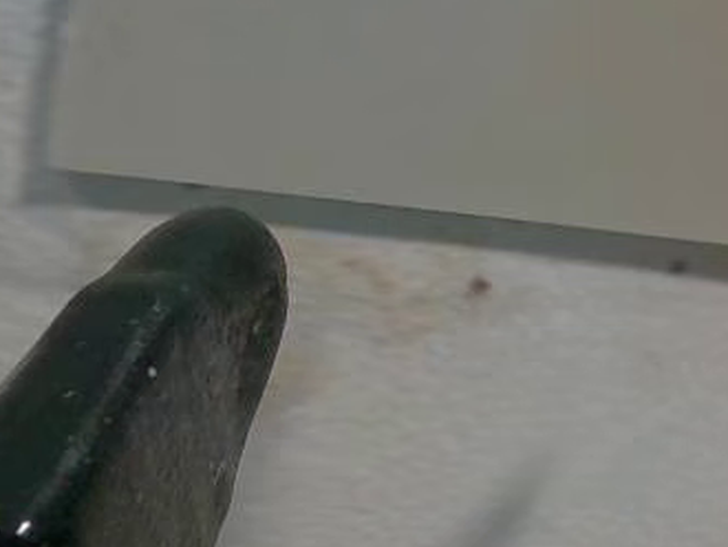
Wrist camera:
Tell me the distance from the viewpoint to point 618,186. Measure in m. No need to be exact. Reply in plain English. Along the camera's viewing axis, point 618,186 is 0.20m out.
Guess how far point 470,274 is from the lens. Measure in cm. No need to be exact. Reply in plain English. The distance between the lens and point 470,274 is 21cm.
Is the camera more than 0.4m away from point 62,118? No.
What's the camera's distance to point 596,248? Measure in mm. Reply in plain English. The depth of point 596,248 is 216mm.
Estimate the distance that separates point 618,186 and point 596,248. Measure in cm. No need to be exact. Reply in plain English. The distance from point 618,186 to point 596,248 is 2cm.
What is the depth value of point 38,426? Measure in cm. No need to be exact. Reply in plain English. Point 38,426 is at a depth of 7cm.
